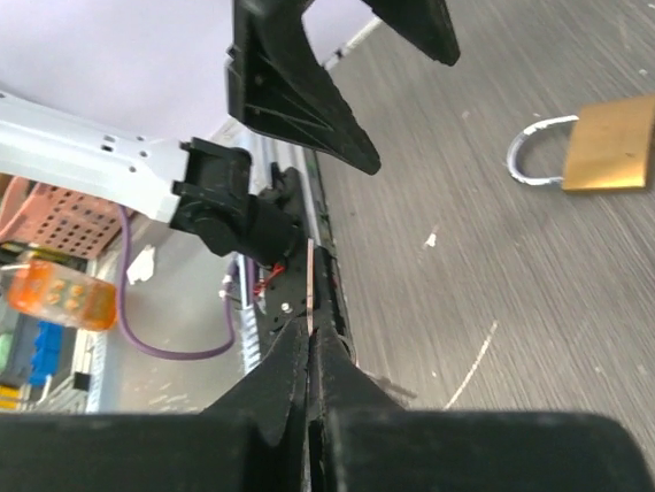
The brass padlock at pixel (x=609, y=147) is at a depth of 0.320 meters.
